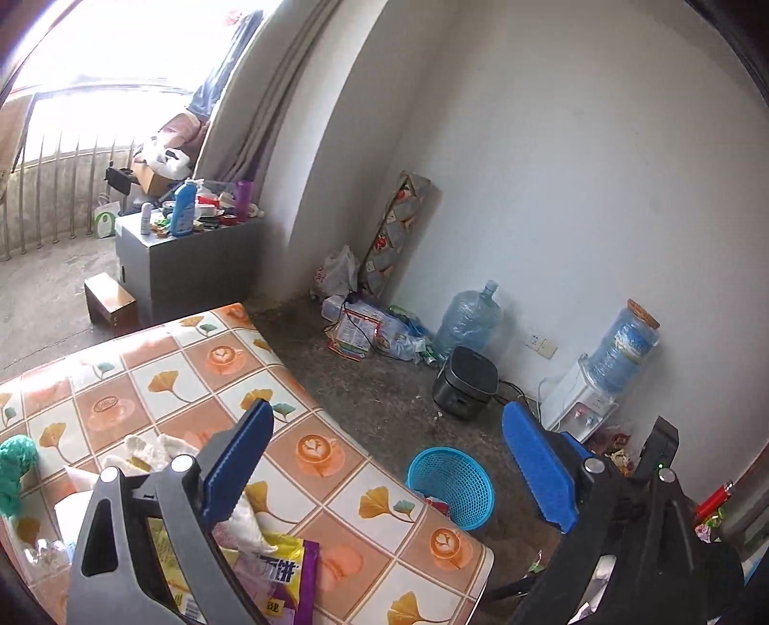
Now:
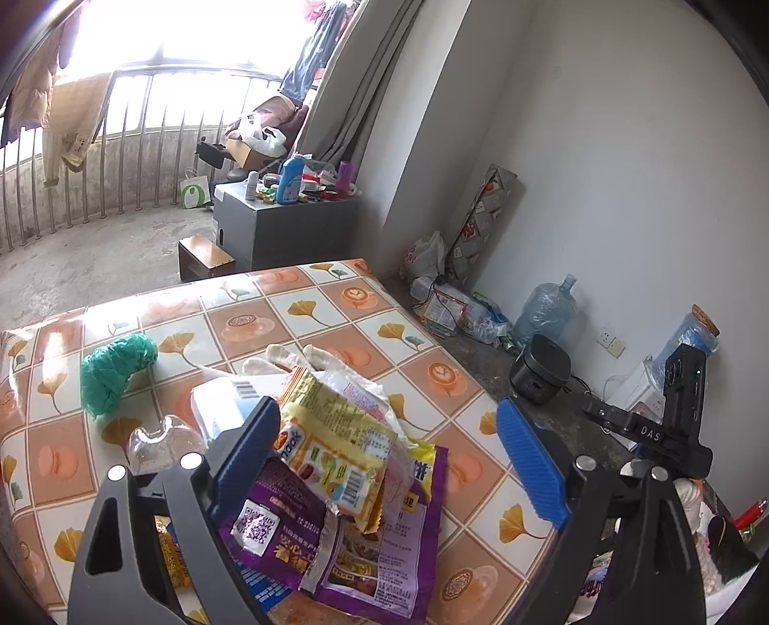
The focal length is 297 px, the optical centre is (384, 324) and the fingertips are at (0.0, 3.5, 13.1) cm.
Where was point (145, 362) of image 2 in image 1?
[25, 466]
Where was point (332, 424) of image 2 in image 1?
[162, 553]
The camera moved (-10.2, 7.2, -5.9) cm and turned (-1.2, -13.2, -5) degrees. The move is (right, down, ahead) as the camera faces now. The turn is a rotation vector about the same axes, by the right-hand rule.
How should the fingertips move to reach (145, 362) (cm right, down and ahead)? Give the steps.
Same point in image 1: (25, 466)
Lens distortion: too large to triangulate
Depth ≈ 22.8 cm
Right of the camera ≈ -24.5 cm
Down from the camera ≈ 3.9 cm
Offset = (right, down, depth) - fingertips = (-24.5, 3.9, 22.8) - (0.0, 3.5, 13.1) = (-24.5, 0.4, 9.7) cm
Between the fingers? no
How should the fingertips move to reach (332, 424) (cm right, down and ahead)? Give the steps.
Same point in image 1: (162, 553)
Lens distortion: too large to triangulate
Depth ≈ 20.7 cm
Right of the camera ≈ -3.8 cm
Down from the camera ≈ 7.4 cm
Offset = (right, down, depth) - fingertips = (-3.8, 7.4, 20.7) - (0.0, 3.5, 13.1) = (-3.8, 3.9, 7.6) cm
Between the fingers? no
